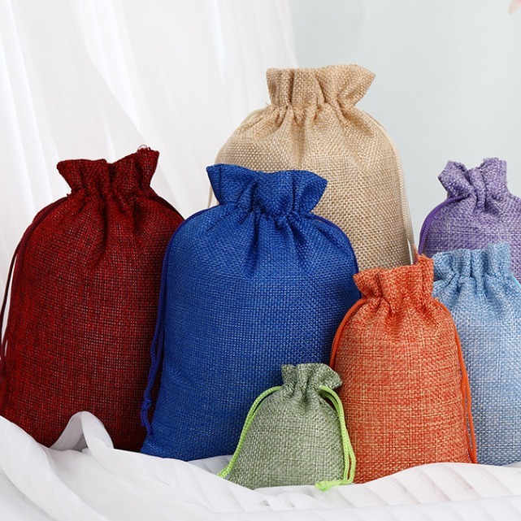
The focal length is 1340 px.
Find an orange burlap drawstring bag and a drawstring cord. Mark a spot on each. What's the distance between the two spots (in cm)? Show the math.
Orange burlap drawstring bag: pixel (402, 375), depth ≈ 84.3 cm
Drawstring cord: pixel (156, 345), depth ≈ 94.2 cm
Gap in the image plane ≈ 16.4 cm
Depth gap = 94.2 − 84.3 = 9.9 cm
Total distance = √(gap in the image plane² + depth gap²) = √(16.4² + 9.9²) = 19.2 cm
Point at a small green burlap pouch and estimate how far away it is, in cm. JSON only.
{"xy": [295, 433], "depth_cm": 83.8}
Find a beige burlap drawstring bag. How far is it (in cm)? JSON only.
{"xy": [332, 154], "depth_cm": 96.3}
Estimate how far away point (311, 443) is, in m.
0.838
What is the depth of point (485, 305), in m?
0.893
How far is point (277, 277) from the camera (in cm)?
88.2
